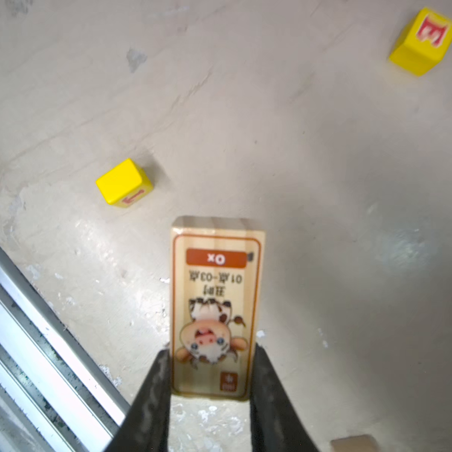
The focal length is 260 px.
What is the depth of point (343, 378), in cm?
19.5
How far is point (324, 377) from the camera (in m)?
0.195
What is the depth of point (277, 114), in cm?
20.3
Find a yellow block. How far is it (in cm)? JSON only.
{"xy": [428, 35], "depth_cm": 18.2}
